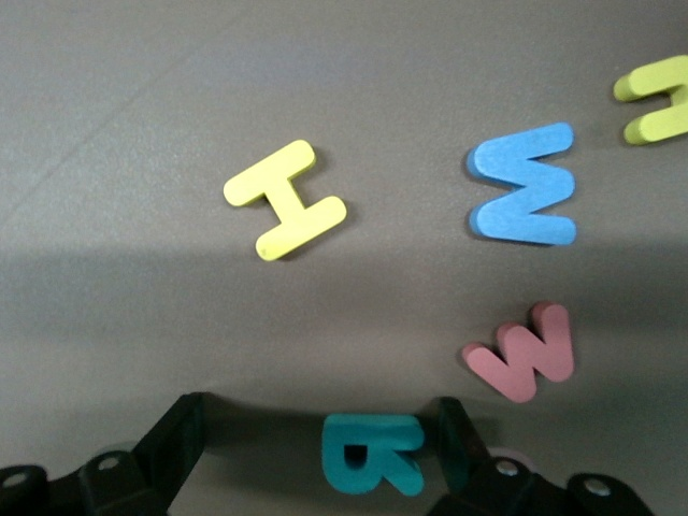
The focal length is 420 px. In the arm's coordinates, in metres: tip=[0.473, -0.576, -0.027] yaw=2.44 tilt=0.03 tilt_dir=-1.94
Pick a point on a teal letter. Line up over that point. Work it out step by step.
Teal letter: at (371, 452)
Going straight down, the gripper lands at: (321, 420)
Offset right in the image ≈ 0.019 m
Offset up in the image ≈ 0.002 m
Image right, in the arm's axes = (cos(yaw), sin(yaw)) = (cos(2.44), sin(2.44)) = (-0.764, 0.645)
Image up, in the arm's axes = (-sin(yaw), cos(yaw)) = (-0.645, -0.764)
Move = offset right * image right + offset up * image up = 0.019 * (-0.764, 0.645) + 0.002 * (-0.645, -0.764) = (-0.016, 0.011) m
New position = tip + move = (0.473, -0.576) + (-0.016, 0.011) = (0.457, -0.565) m
Length of the move = sqrt((-0.016)^2 + 0.011^2) = 0.019 m
Already lined up (within 0.02 m)? 0.019 < 0.02, so yes
